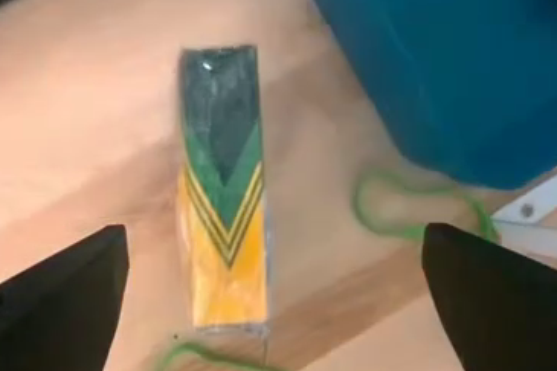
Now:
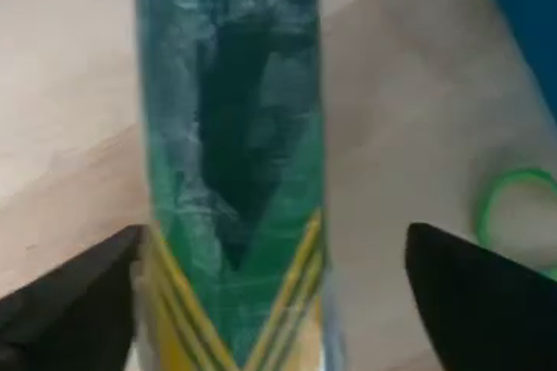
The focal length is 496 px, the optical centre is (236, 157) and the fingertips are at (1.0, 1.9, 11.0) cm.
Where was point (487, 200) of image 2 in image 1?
[359, 191]
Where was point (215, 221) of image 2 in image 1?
[216, 164]
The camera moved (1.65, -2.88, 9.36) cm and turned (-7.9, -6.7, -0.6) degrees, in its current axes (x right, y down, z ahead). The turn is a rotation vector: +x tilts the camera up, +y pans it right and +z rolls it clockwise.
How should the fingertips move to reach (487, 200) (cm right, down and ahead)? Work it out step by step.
In image 1: (359, 191)
Lens distortion: small
Corrected for the turn = (359, 191) rotated by (7.9, 6.7, 0.6) degrees = (423, 124)
Shift in y = 124 - 200 = -76 px
Pixels from centre = 124 - 157 = -33 px
Depth = (focal length * move down - pixels from centre * move ahead) / shift = (496 * (-2.88) - (-33) * 9.36) / (-76) = (-1428.48 - (-308.88)) / (-76) = -1119.6 / (-76) = 14.7 cm
Right of the camera = (x - centre x) * depth / focal length = (487 - 236) * 14.7 / 496 = 7.4 cm
Down from the camera = (y - centre y) * depth / focal length = (200 - 157) * 14.7 / 496 = 1.3 cm
Offset = (right, down, depth) - fingertips = (7.4, 1.3, 14.7) - (1.0, 1.9, 11.0) = (6.4, -0.6, 3.7) cm
Between the fingers? no
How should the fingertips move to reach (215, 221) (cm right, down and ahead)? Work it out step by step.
In image 1: (216, 164)
Lens distortion: small
Corrected for the turn = (216, 164) rotated by (7.9, 6.7, 0.6) degrees = (275, 95)
Shift in y = 95 - 221 = -126 px
Pixels from centre = 95 - 157 = -62 px
Depth = (focal length * move down - pixels from centre * move ahead) / shift = (496 * (-2.88) - (-62) * 9.36) / (-126) = (-1428.48 - (-580.32)) / (-126) = -848.16 / (-126) = 6.7 cm
Right of the camera = (x - centre x) * depth / focal length = (215 - 236) * 6.7 / 496 = -0.3 cm
Down from the camera = (y - centre y) * depth / focal length = (221 - 157) * 6.7 / 496 = 0.9 cm
Offset = (right, down, depth) - fingertips = (-0.3, 0.9, 6.7) - (1.0, 1.9, 11.0) = (-1.3, -1.0, -4.3) cm
Between the fingers? no
